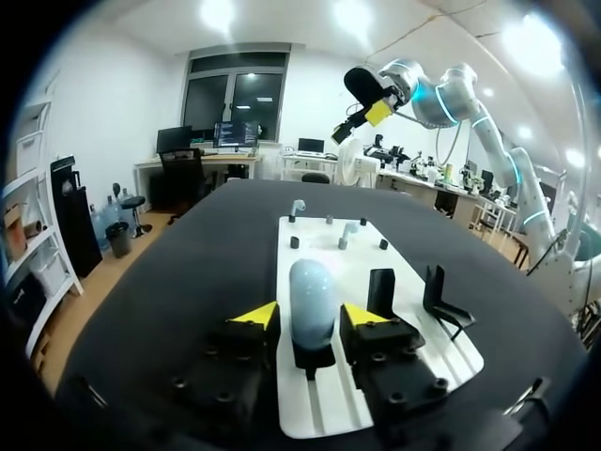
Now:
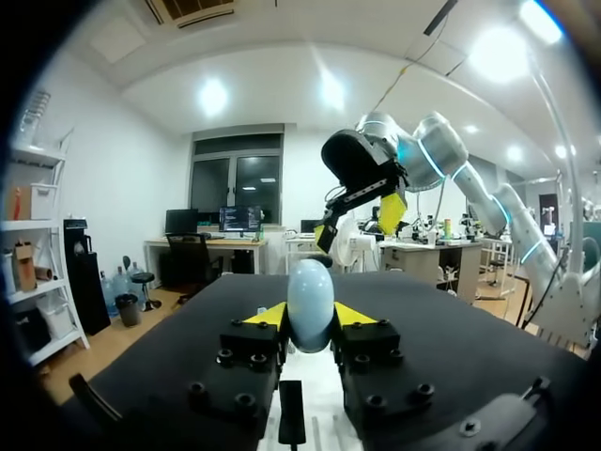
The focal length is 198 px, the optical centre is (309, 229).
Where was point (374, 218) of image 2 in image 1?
[376, 145]
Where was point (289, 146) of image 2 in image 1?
[294, 65]
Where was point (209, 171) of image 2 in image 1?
[205, 88]
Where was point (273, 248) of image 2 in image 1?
[268, 164]
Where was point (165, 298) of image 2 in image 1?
[156, 221]
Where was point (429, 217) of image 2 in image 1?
[430, 158]
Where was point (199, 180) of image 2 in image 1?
[194, 98]
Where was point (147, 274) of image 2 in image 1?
[138, 198]
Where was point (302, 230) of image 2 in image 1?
[300, 148]
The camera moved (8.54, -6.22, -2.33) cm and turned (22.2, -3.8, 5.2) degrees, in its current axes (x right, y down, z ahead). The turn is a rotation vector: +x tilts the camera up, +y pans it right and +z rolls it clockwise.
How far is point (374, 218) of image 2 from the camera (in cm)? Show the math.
Match in image 1: (376, 145)
Lens distortion: too large to triangulate
Estimated depth: about 189.6 cm
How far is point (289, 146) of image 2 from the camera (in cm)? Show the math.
Match in image 1: (294, 65)
Lens distortion: too large to triangulate
Estimated depth: about 269.7 cm
